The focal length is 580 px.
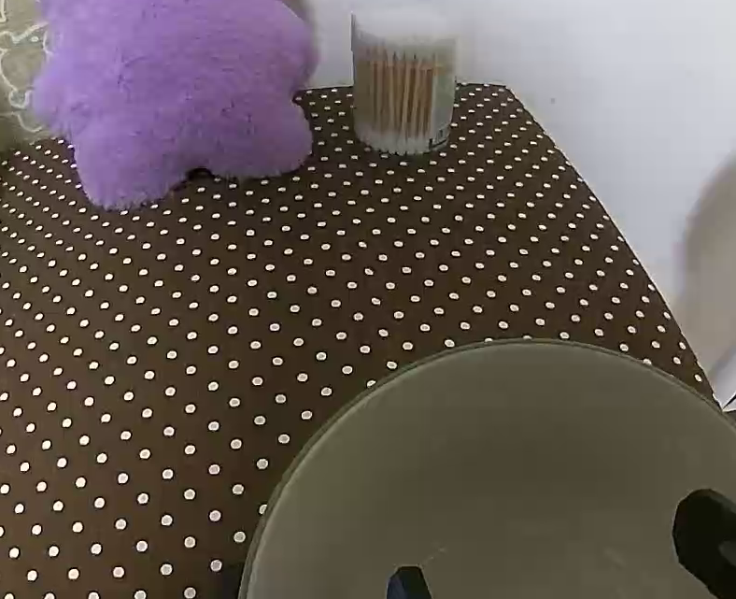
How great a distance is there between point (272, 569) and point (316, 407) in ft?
0.336

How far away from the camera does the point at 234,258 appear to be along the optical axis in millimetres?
246

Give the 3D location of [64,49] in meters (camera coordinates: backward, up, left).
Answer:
(-0.228, 0.127, 0.136)

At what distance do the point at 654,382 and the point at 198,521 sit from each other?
137 mm

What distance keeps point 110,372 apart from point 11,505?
6.3 cm

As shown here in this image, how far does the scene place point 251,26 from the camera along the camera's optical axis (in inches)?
9.33

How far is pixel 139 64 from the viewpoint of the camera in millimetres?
228

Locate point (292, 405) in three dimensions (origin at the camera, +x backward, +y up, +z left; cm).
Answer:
(-19.5, -3.6, 2.6)

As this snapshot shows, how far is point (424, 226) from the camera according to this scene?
264 mm

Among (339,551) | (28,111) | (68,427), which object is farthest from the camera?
(28,111)

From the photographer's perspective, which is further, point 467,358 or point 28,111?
point 28,111

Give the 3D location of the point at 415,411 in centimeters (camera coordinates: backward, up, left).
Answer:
(-12.0, -2.4, -1.0)

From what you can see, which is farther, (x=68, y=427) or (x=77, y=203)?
(x=77, y=203)

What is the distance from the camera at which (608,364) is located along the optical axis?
0.412ft

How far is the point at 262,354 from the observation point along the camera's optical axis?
21.0 cm

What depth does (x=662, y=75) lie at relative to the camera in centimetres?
40.8

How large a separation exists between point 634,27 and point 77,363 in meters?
0.433

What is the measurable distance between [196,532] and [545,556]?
105 millimetres

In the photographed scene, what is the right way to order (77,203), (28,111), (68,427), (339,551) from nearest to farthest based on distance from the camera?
(339,551) → (68,427) → (77,203) → (28,111)

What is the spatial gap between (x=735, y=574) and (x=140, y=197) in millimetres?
280

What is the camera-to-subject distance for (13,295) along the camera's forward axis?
0.762 feet

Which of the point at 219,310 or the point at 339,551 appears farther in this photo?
the point at 219,310

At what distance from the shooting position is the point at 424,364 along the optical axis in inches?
4.81
